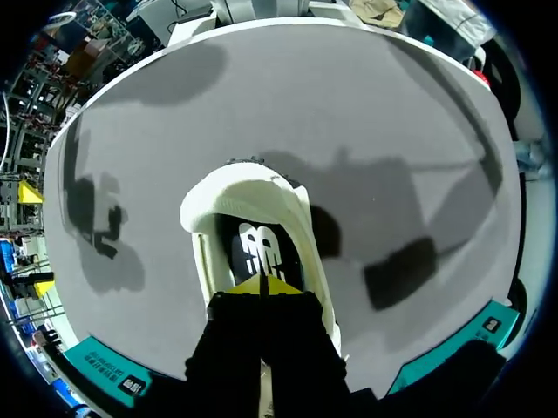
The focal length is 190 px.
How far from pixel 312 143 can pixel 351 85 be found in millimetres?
106

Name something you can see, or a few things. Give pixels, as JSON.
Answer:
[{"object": "black insole", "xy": [262, 248]}]

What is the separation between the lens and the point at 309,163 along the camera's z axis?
0.610 feet

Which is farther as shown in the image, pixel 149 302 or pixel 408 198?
pixel 149 302

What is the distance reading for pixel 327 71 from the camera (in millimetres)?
185

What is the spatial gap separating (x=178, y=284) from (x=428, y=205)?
0.33m

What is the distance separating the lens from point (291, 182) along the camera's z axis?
185mm

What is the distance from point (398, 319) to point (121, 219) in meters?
0.42

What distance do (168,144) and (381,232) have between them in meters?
0.28

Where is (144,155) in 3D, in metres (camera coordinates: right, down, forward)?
(-0.175, -0.072, 0.199)

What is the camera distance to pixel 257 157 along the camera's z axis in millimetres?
189

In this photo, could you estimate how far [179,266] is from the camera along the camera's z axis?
19.5 cm

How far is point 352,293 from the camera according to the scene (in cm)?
18.3

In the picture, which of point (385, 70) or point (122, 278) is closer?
point (385, 70)

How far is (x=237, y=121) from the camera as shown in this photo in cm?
19.1

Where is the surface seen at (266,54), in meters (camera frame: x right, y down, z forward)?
(-0.009, -0.215, 0.190)

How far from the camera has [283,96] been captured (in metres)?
0.19
